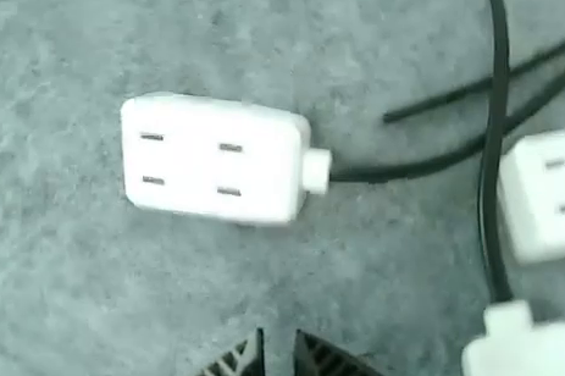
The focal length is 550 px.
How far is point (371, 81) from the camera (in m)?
0.18
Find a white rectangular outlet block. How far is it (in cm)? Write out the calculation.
Pixel: (214, 159)
Edges: (122, 146), (327, 174)
Span in the image = √((327 - 122)² + (174 - 146)²) = 207 px
Actual span ≈ 5.7 cm
Depth = focal length · actual span / span in the image = 550 · 5.7 / 207 = 15.1 cm
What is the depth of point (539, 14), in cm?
17.9
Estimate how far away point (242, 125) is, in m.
0.14
